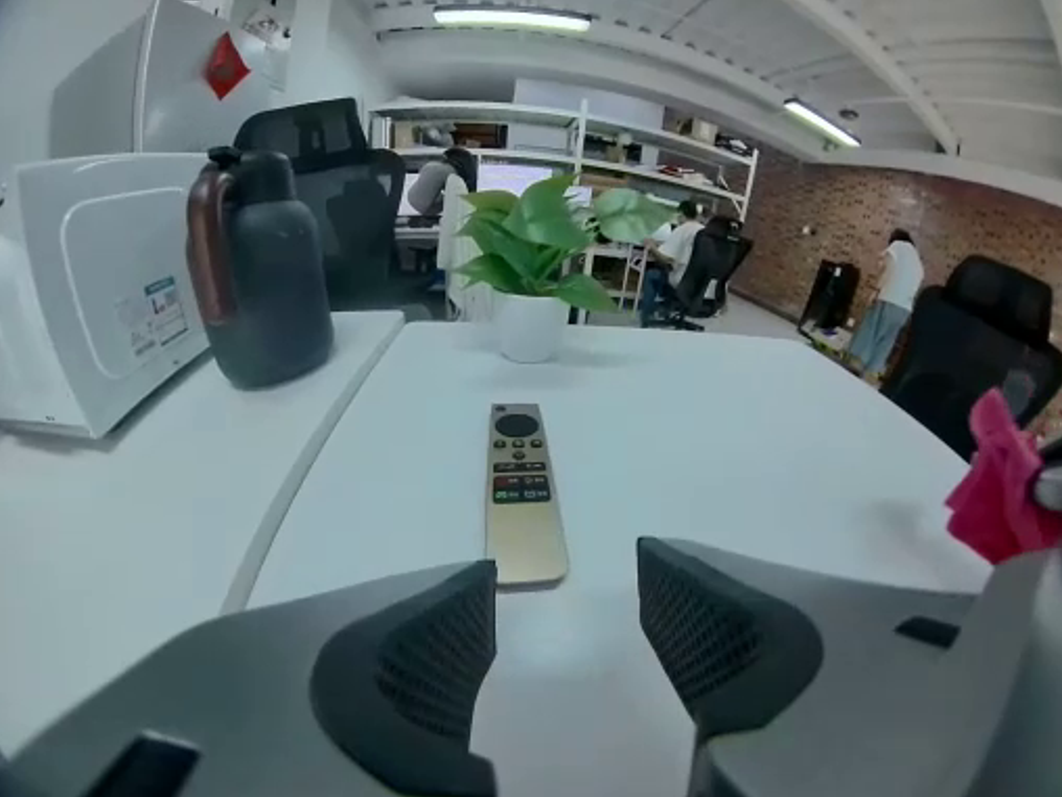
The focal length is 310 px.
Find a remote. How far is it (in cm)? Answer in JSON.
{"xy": [525, 540], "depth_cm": 16.0}
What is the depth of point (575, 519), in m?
0.194
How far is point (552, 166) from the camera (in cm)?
265.7
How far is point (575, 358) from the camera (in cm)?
40.3
